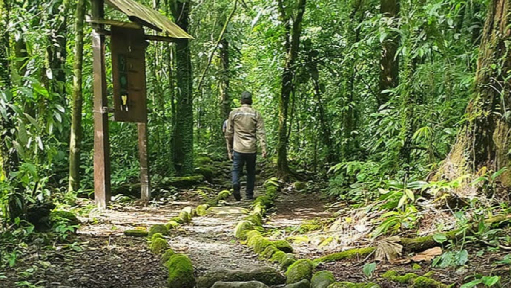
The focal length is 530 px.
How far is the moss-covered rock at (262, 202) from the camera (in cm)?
780.1
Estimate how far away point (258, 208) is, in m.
7.086
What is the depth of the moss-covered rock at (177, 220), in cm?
632.8
